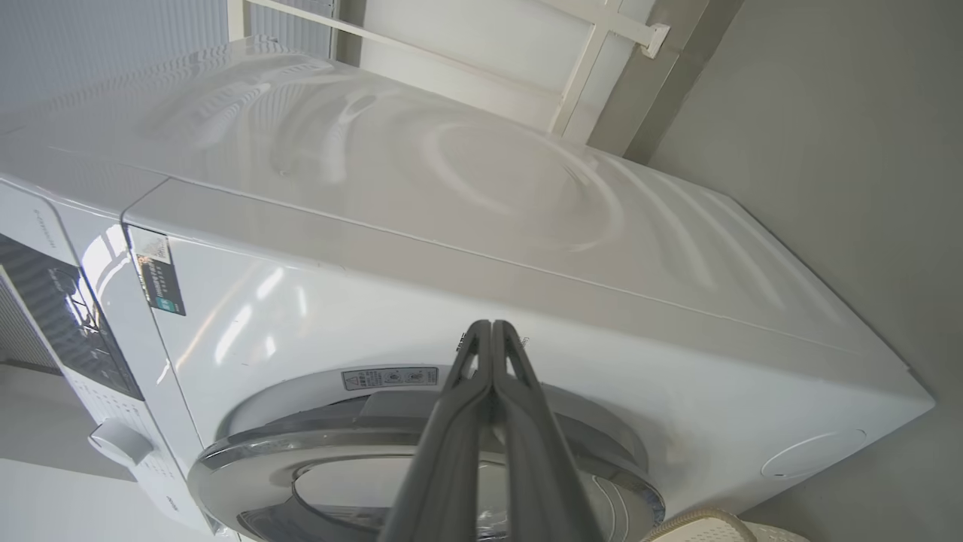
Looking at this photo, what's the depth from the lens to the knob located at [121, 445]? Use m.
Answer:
0.349 meters
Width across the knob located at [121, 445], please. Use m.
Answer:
0.035 meters
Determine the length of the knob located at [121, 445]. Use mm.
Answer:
53 millimeters
